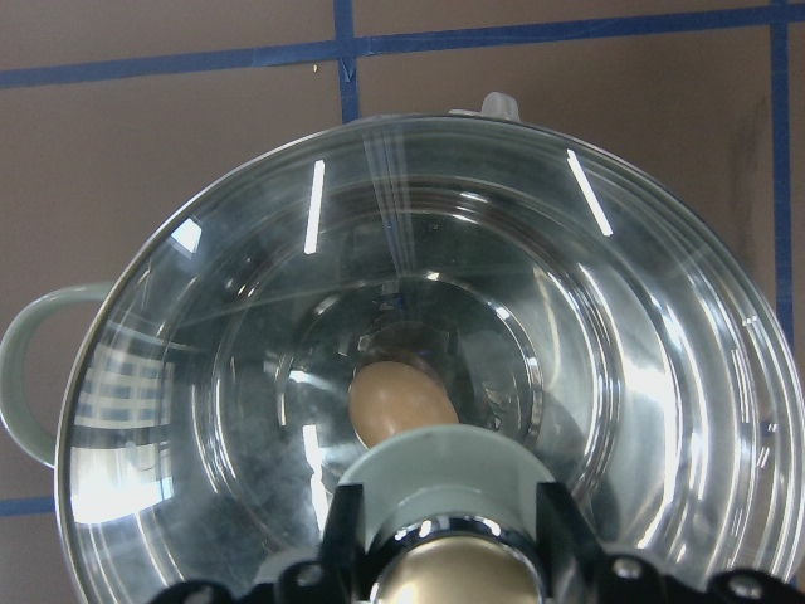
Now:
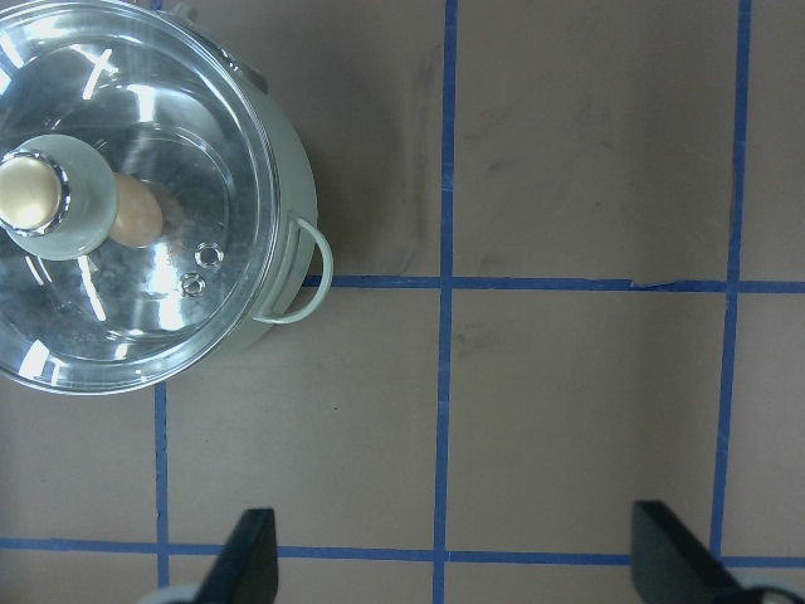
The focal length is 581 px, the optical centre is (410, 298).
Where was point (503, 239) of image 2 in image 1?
out of view
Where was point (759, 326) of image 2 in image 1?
out of view
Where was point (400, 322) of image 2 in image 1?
hidden
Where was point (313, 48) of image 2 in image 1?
[589, 120]
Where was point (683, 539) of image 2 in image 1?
on the gripper
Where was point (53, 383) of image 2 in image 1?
out of view
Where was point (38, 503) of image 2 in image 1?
out of view
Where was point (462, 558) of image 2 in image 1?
out of view
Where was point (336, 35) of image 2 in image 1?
[621, 99]
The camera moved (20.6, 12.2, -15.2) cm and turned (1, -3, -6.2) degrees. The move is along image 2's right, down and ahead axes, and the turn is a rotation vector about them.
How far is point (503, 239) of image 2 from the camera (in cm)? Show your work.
In image 1: out of view, so can't triangulate
Estimated depth ~ 48.1 cm
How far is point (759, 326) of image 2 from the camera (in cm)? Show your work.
In image 1: out of view, so can't triangulate
Estimated depth ~ 48.0 cm
